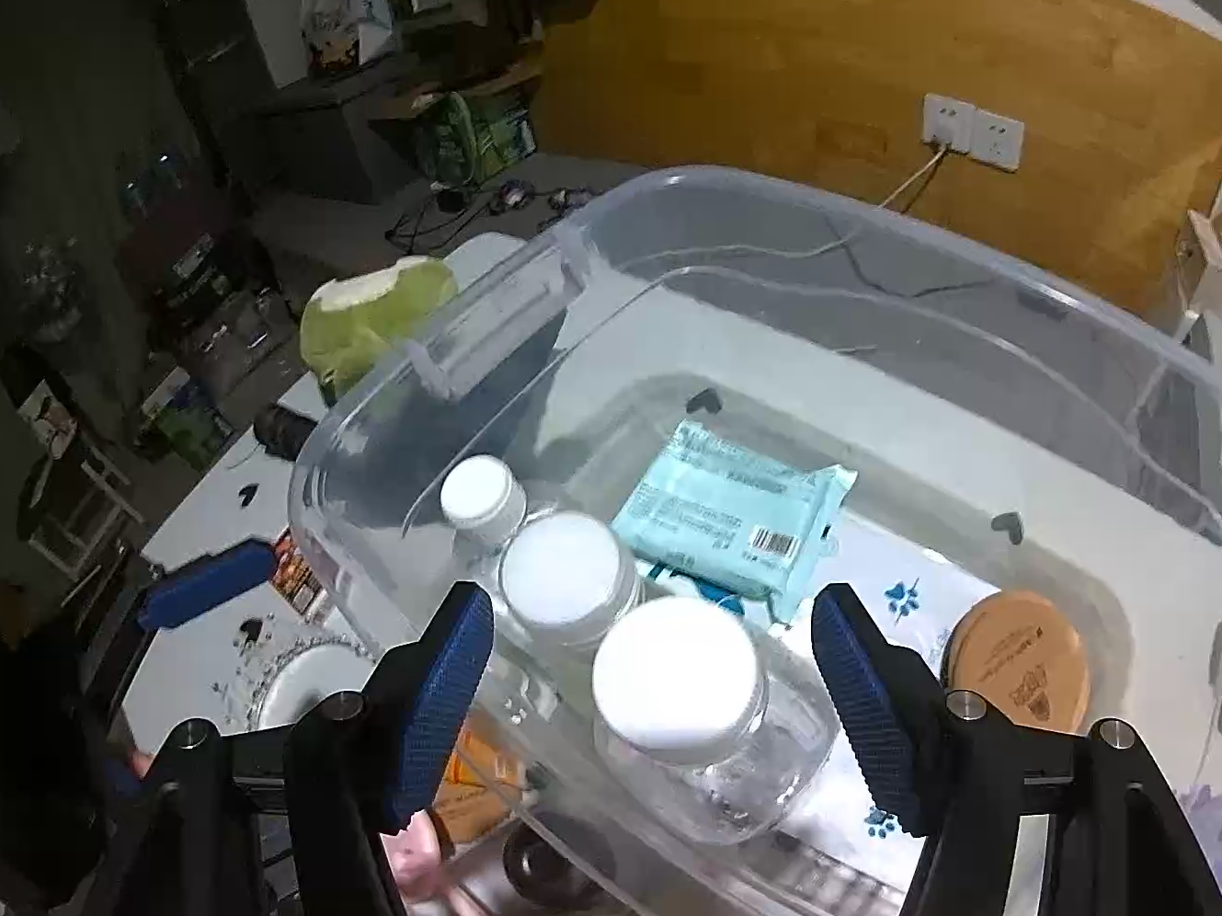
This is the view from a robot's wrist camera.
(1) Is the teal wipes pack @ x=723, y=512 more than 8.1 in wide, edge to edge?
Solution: No.
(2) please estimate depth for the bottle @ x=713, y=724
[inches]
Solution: 3.6 in.
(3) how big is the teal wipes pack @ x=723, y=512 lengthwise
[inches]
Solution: 4.9 in.
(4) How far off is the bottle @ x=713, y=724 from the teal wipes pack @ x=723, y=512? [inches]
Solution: 10.1 in.
